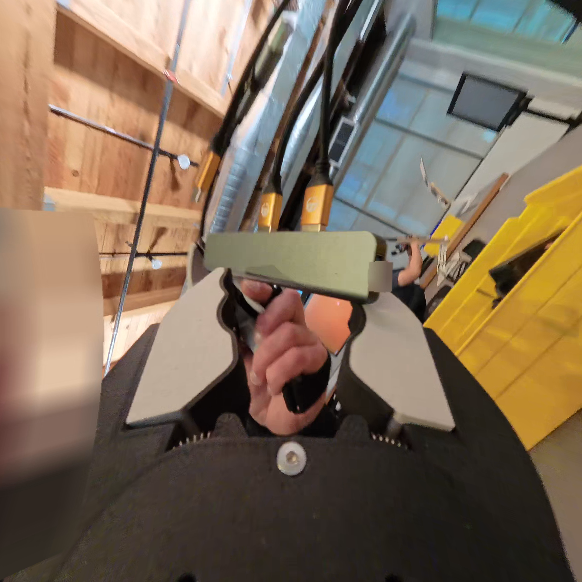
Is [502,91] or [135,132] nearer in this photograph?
[502,91]

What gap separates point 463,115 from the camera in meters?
1.406

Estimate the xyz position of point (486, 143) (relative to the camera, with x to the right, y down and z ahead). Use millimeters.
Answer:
(3160, -2384, 3955)

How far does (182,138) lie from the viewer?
264.0cm

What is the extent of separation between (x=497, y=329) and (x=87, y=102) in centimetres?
286.7

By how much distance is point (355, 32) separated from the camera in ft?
9.290

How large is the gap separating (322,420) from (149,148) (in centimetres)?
302.4

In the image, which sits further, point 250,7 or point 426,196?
point 426,196

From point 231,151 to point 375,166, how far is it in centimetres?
322.3

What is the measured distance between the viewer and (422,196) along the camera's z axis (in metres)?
4.482

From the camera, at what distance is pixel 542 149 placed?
361.8 centimetres

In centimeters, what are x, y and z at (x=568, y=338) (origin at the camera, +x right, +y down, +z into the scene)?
(23.1, 3.9, 20.3)

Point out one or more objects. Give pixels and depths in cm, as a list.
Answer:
- loose gold-shelled plug (205, 174): 18.0 cm
- yellow bin (504, 315): 21.5 cm
- grey hub (290, 258): 11.5 cm

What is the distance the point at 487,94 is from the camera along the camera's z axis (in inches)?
48.93

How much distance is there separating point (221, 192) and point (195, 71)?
1.104 m

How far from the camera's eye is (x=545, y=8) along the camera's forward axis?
3.399 m

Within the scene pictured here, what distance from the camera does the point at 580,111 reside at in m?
3.410

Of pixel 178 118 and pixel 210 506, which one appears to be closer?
pixel 210 506
